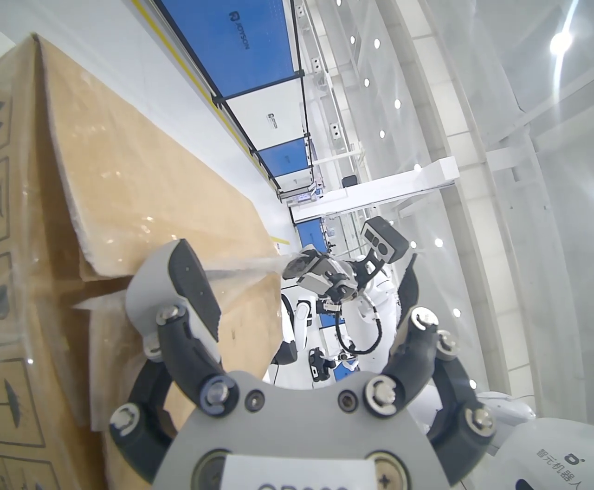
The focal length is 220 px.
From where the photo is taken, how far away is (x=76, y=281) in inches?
3.32

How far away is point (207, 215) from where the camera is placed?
0.184 m

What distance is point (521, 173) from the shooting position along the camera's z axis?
532.5cm

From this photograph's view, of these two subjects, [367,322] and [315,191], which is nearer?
[367,322]

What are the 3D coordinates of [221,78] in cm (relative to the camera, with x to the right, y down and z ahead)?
(-89.6, -182.6, 234.0)

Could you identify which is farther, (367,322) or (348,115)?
(348,115)

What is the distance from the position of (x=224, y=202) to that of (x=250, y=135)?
11.904 feet

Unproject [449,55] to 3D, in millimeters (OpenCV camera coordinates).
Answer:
(4162, -5409, 5842)

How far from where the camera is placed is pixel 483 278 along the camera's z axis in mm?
6142

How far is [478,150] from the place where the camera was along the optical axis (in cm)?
611.2

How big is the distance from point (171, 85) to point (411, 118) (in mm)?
7563

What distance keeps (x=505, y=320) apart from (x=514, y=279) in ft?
3.908

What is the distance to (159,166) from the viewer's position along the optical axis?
0.475 ft

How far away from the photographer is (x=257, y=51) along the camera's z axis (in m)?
2.124

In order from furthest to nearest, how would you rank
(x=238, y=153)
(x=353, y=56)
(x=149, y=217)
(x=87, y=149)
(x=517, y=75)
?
(x=353, y=56) → (x=517, y=75) → (x=238, y=153) → (x=149, y=217) → (x=87, y=149)

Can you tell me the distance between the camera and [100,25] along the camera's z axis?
1.051m

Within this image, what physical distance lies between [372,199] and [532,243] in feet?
14.094

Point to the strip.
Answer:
(245, 271)
